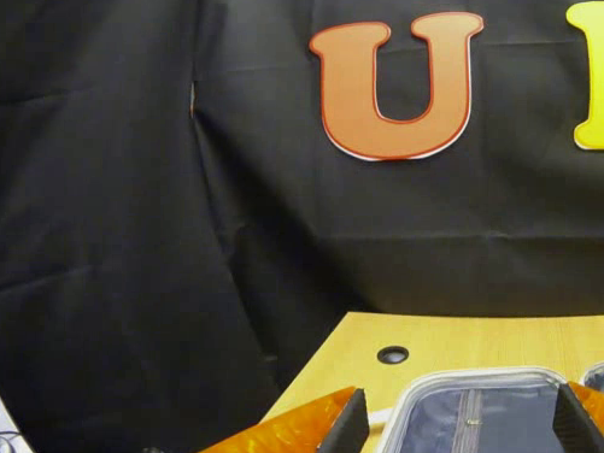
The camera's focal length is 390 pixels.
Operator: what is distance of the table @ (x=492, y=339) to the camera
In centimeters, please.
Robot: 52.4 centimeters
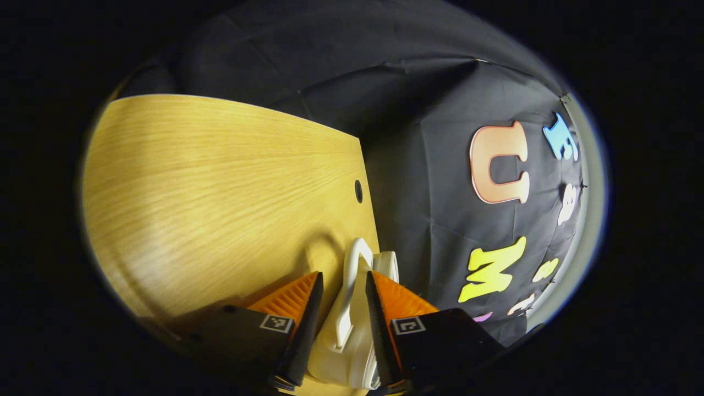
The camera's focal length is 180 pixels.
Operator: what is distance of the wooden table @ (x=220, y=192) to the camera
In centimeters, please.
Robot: 7.5 centimeters
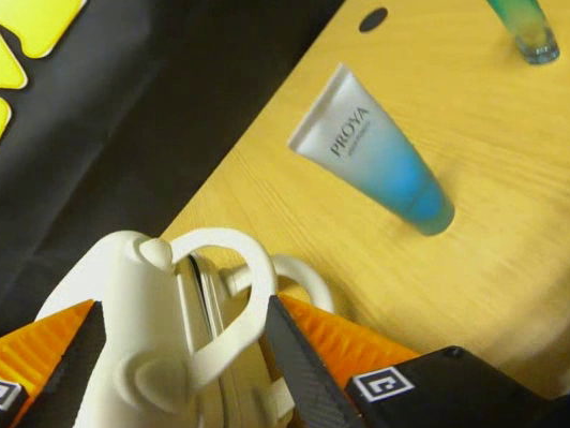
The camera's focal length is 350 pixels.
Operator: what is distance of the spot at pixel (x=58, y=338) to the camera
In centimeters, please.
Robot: 9.2 centimeters
